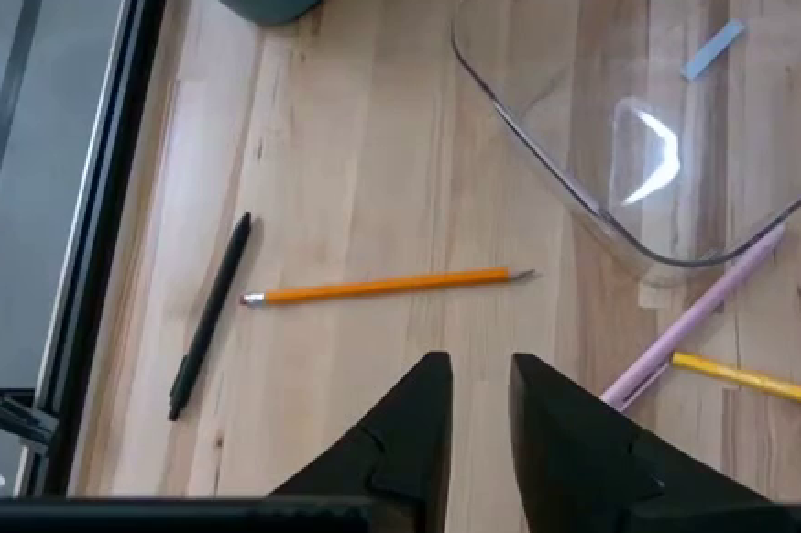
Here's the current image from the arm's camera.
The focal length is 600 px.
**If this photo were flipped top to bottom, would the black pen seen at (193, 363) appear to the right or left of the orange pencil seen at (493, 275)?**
Left.

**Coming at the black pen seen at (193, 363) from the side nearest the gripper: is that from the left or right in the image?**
Right.

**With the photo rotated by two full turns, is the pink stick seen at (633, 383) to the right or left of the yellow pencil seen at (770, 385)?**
Left.

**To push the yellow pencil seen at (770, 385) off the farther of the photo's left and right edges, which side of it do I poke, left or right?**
Right.

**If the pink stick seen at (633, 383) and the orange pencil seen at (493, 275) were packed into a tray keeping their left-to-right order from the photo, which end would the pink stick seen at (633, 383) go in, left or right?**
Right.

